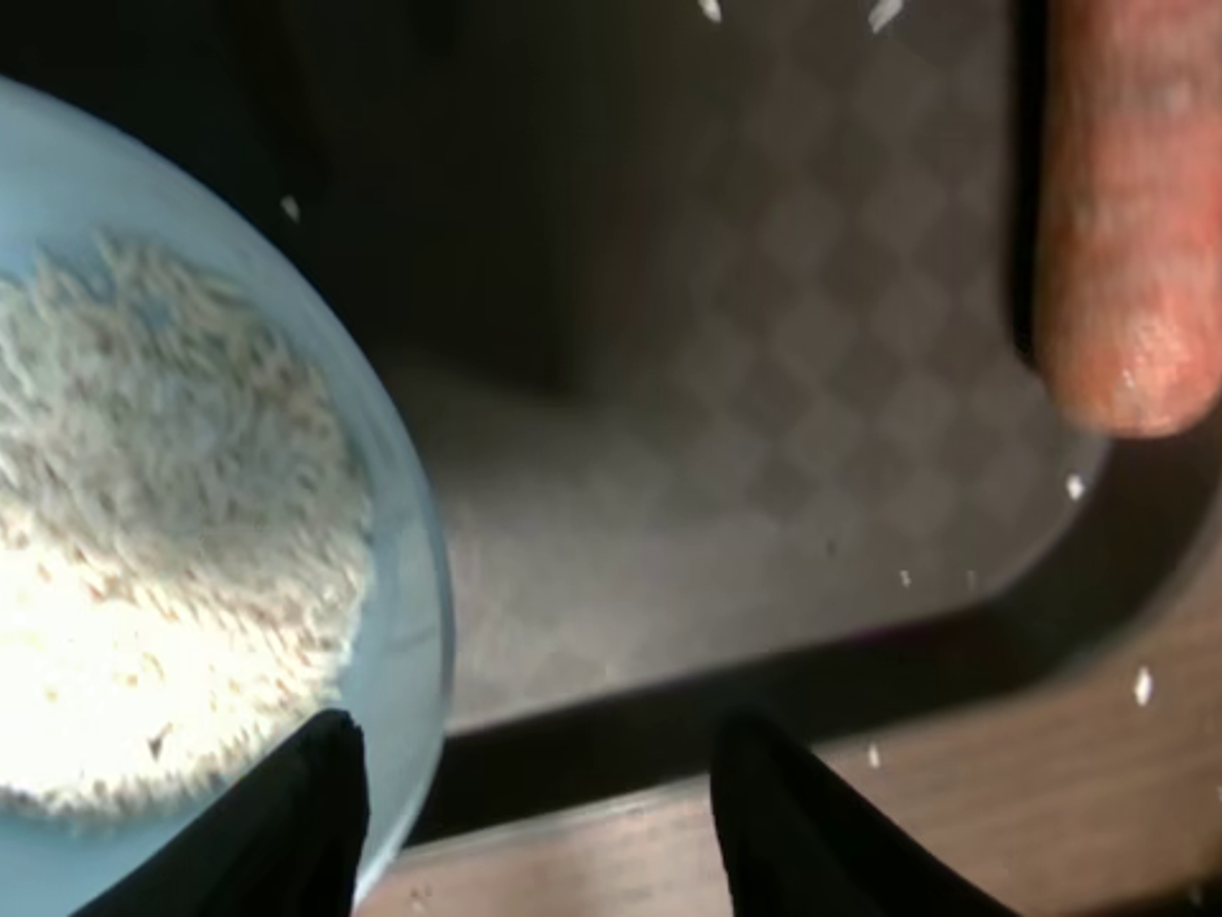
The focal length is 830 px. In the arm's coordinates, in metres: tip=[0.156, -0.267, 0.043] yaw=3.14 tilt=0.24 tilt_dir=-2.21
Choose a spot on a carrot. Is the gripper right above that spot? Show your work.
Carrot: pixel (1149, 59)
Going straight down, the gripper lands at: (484, 579)
Gap right in the picture: about 0.088 m
Gap up in the picture: about 0.081 m
Picture right, in the arm's axes = (cos(yaw), sin(yaw)) = (cos(3.14), sin(3.14)) = (-1.000, 0.002)
Picture up, in the arm's axes = (-sin(yaw), cos(yaw)) = (-0.002, -1.000)
Move = gap right * picture right + gap up * picture up = 0.088 * (-1.000, 0.002) + 0.081 * (-0.002, -1.000) = (-0.088, -0.081) m
New position = tip + move = (0.156, -0.267) + (-0.088, -0.081) = (0.068, -0.348) m
Length of the move = sqrt((-0.088)^2 + (-0.081)^2) = 0.120 m
Lined up (within 0.02 m)? 0.120 >= 0.02, so no
